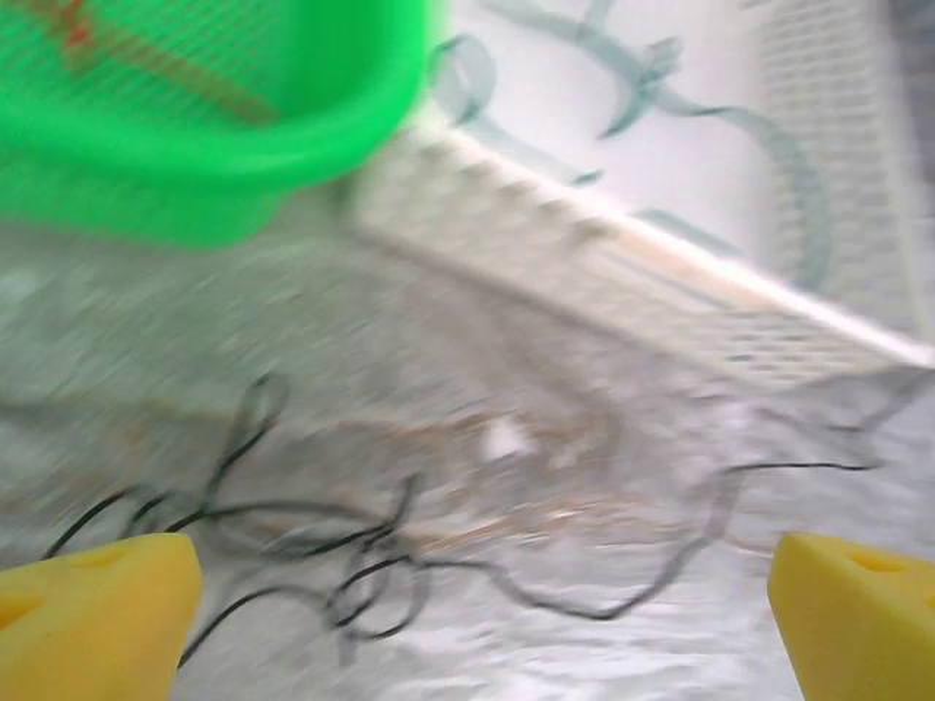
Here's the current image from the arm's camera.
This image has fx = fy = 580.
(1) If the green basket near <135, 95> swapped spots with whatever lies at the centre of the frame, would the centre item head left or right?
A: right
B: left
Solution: B: left
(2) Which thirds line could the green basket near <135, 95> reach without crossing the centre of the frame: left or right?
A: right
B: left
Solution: B: left
